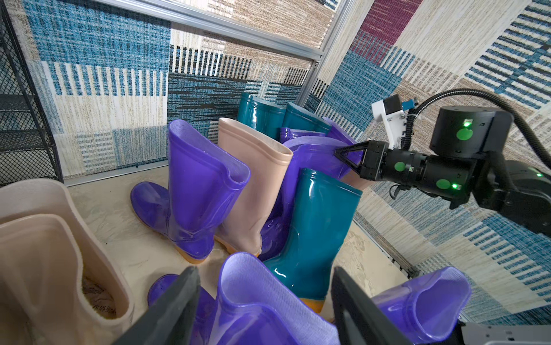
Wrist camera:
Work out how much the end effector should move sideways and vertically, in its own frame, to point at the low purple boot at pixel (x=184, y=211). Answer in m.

left by 0.144 m; down by 0.130 m

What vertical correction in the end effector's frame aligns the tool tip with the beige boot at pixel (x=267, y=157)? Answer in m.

down by 0.041 m

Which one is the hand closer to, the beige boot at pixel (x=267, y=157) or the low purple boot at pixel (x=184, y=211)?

the beige boot

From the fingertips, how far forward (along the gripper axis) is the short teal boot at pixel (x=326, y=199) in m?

approx. 0.256 m

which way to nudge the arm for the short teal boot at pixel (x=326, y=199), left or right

right

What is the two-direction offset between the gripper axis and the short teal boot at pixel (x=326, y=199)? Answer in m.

right by 0.120 m; down by 0.141 m

